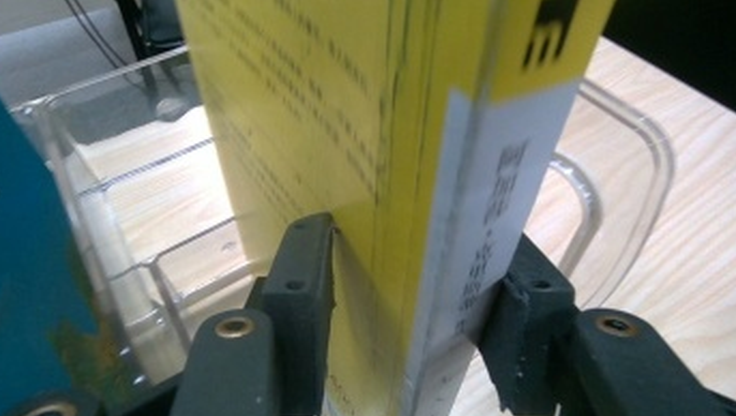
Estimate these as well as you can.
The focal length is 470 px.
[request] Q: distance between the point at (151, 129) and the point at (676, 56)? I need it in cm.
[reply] approx 102.7 centimeters
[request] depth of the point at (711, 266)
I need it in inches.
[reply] Depth: 11.5 inches.
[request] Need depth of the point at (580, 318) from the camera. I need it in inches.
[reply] Maybe 2.9 inches.
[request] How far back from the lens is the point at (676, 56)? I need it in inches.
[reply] It's 37.9 inches away.
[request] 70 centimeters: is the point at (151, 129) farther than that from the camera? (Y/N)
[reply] N.
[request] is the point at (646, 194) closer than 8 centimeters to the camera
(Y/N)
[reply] N.
